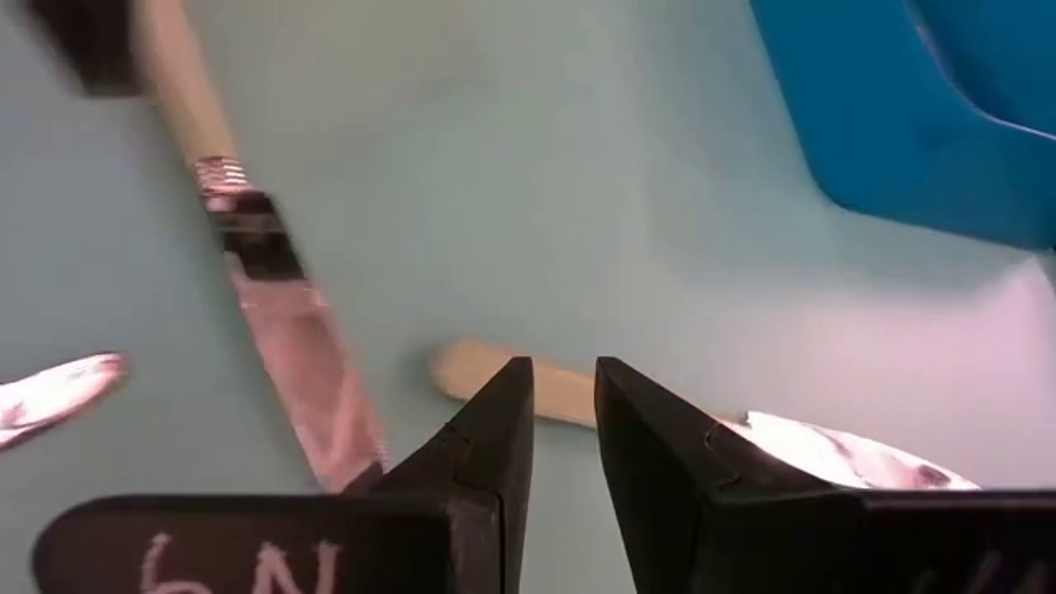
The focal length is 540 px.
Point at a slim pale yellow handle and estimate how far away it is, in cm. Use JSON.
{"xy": [174, 68], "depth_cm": 16.1}
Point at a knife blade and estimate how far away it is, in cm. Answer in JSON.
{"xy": [332, 411], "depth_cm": 13.4}
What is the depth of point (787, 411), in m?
0.187
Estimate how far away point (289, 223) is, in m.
0.154
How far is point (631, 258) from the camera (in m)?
0.194
